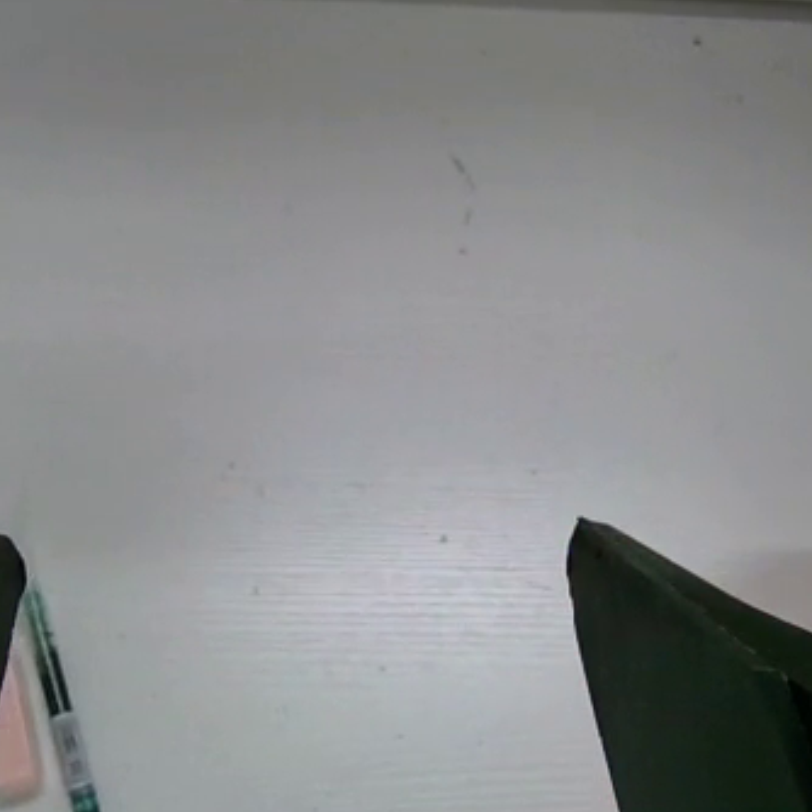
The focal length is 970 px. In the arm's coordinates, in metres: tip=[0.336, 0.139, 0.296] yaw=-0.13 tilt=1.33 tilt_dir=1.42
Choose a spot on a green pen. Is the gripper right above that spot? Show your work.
Green pen: pixel (59, 703)
Spot straight below the gripper: (280, 761)
Gap right in the picture ~ -0.090 m
Gap up in the picture ~ 0.022 m
Picture right, in the arm's axes = (cos(yaw), sin(yaw)) = (cos(-0.13), sin(-0.13)) = (0.992, -0.130)
Picture up, in the arm's axes = (-sin(yaw), cos(yaw)) = (0.130, 0.992)
Move = gap right * picture right + gap up * picture up = -0.090 * (0.992, -0.130) + 0.022 * (0.130, 0.992) = (-0.086, 0.034) m
New position = tip + move = (0.336, 0.139) + (-0.086, 0.034) = (0.250, 0.173) m
Length of the move = sqrt((-0.086)**2 + 0.034**2) = 0.092 m
Lined up (within 0.02 m)? 0.092 >= 0.02, so no
